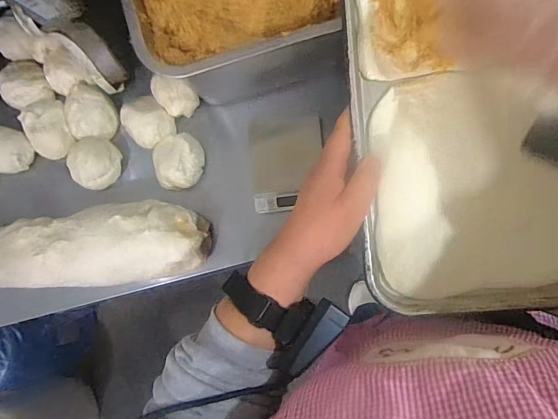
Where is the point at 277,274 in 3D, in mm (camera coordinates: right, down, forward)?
(0, 55, 317)

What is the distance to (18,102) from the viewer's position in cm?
58.8

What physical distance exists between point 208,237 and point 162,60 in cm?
21.9

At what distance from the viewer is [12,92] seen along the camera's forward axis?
0.590 m

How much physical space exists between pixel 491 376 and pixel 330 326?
130 millimetres

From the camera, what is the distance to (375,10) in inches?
14.34

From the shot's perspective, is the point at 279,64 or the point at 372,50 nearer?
the point at 372,50

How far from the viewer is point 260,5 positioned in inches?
18.16

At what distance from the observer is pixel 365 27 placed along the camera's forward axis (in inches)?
14.35

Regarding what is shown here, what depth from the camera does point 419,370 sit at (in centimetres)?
24.7

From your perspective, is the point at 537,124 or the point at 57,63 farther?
the point at 57,63

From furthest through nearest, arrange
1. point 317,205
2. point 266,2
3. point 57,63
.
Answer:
point 57,63, point 266,2, point 317,205

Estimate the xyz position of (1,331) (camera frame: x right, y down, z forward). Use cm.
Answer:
(-72.4, 32.7, 104.1)

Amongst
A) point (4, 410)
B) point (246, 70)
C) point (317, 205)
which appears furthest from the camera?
point (4, 410)

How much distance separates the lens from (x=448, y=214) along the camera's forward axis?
33.9cm

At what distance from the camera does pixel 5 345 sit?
3.415 feet

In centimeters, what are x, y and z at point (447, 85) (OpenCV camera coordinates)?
(15.0, -10.7, 34.1)

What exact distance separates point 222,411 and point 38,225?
377 millimetres

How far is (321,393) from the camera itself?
0.268m

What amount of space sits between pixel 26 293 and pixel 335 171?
112.8cm

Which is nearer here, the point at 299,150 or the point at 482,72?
the point at 482,72

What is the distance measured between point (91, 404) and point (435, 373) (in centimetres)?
136.6

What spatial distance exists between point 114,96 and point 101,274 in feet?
0.844
